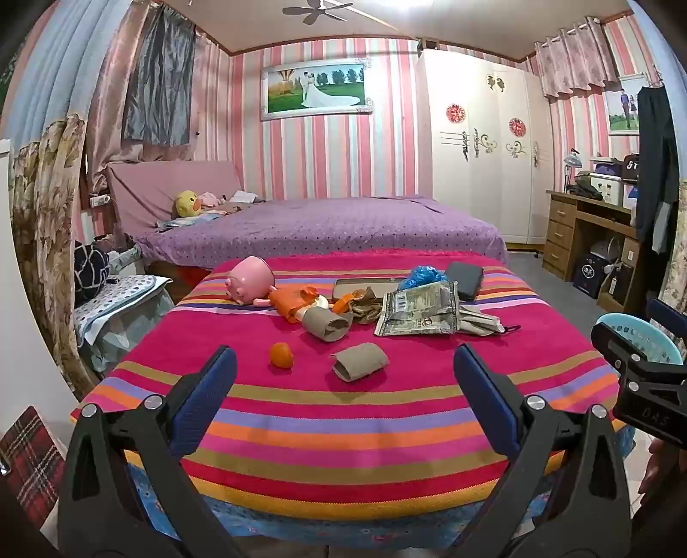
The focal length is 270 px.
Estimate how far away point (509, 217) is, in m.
2.40
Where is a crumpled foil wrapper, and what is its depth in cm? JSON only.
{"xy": [419, 313], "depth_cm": 37.4}
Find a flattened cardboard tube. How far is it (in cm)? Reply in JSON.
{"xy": [360, 361], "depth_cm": 27.7}
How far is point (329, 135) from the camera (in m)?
2.80
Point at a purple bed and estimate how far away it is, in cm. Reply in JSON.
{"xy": [322, 228], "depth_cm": 124.3}
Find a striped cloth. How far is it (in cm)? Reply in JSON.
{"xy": [344, 412], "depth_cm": 23.7}
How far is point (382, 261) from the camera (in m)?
0.60
